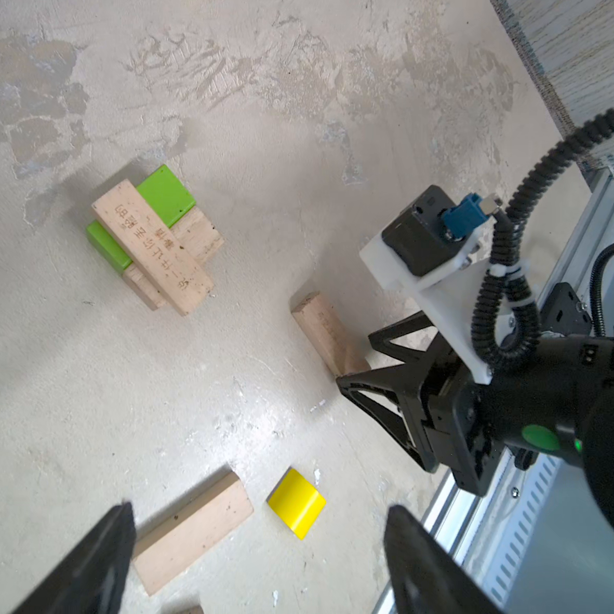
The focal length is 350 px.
Moving sideways at a steady speed, the tower would exit the picture quickest by heading which way, right or left?
left
In a 1x2 grid whose cells are indexed by increasing x, which cell contains the tower, column 1 or column 0?
column 0
